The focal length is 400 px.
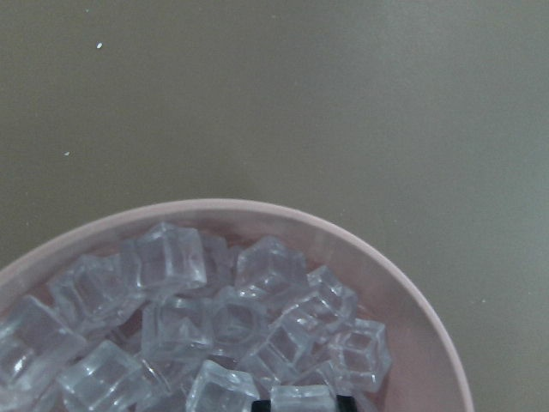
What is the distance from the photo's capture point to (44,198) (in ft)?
0.664

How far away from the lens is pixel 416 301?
0.151 meters

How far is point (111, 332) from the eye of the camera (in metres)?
0.159

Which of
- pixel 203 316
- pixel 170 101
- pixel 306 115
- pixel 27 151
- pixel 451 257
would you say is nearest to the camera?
pixel 203 316

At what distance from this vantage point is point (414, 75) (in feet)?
0.895

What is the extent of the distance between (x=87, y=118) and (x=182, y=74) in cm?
5.7

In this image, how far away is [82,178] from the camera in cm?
20.8

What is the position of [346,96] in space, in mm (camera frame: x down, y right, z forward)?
(-72, 46, 256)

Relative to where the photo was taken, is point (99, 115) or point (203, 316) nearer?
point (203, 316)

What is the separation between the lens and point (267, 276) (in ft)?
0.532

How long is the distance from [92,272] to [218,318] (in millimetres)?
53

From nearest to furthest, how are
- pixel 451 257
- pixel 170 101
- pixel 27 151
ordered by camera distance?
pixel 27 151 → pixel 170 101 → pixel 451 257

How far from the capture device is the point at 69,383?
0.146m

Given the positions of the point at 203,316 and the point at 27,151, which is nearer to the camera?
the point at 203,316

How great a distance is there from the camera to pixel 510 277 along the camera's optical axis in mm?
286

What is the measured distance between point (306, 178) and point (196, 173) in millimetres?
67

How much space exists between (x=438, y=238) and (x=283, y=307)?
0.148 m

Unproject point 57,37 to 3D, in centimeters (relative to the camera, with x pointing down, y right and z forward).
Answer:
(-9.0, -11.4, 20.8)

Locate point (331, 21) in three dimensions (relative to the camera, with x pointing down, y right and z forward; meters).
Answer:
(-0.120, 0.036, 0.256)

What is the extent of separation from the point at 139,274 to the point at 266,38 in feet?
0.553

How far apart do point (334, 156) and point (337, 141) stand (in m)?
0.010

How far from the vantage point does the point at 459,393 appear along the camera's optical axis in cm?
15.6
